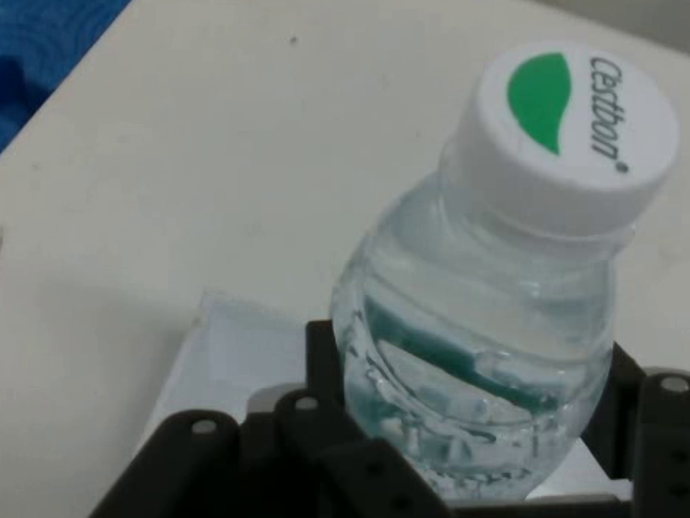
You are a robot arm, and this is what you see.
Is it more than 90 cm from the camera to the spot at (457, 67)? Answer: No
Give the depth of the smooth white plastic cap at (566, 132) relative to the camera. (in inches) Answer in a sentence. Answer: In this image, the depth of the smooth white plastic cap at (566, 132) is roughly 5.3 in.
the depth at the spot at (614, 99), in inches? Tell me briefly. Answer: The spot at (614, 99) is at a depth of 5.5 in.
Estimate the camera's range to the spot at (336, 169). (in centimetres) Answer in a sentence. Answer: The spot at (336, 169) lies at roughly 46.0 cm from the camera.
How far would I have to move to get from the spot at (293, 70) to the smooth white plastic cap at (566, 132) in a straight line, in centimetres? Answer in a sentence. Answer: The Euclidean distance from the spot at (293, 70) to the smooth white plastic cap at (566, 132) measures 37.6 cm.
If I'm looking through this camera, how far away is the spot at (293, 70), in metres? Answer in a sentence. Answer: From the viewpoint of this photo, the spot at (293, 70) is 0.495 m away.
